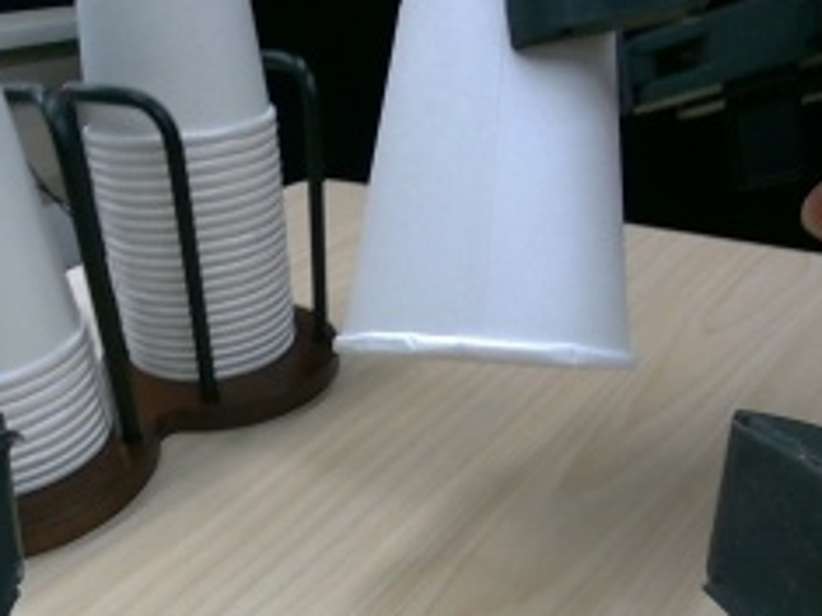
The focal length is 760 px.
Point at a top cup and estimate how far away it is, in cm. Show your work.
Pixel: (166, 33)
Endpoints: (85, 47), (257, 47)
Span in the image = 257 - 85 = 172 px
Physical span ≈ 6.0 cm
Depth = focal length * physical span / span in the image = 760 * 6.0 / 172 = 26.5 cm
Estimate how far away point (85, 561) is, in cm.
24.1
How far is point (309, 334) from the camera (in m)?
0.344
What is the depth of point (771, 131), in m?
0.213
